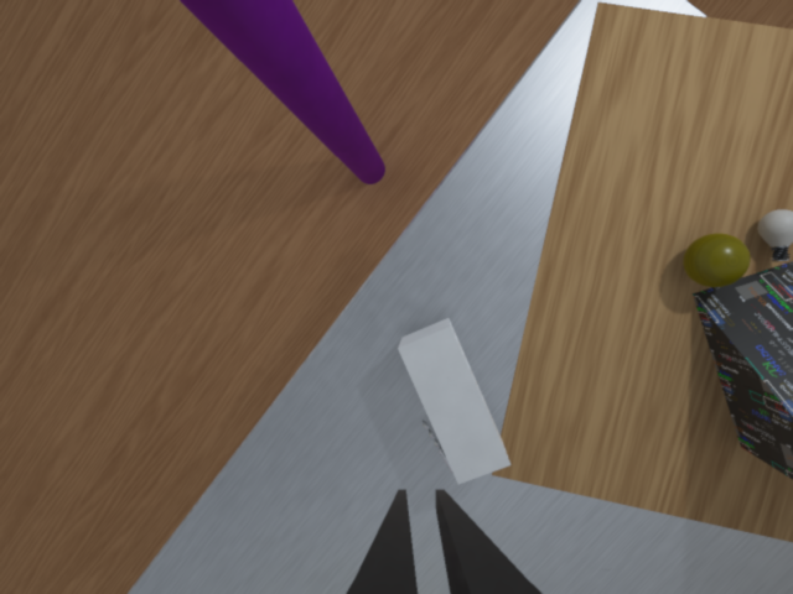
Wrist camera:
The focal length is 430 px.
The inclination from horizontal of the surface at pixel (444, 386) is 0 deg.
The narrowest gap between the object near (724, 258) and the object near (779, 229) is 23 mm.
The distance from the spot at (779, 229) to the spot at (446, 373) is 280 mm.
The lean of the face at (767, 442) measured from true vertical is 0 deg.
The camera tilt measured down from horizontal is 82 deg.
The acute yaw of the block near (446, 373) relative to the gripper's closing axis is 66 deg.
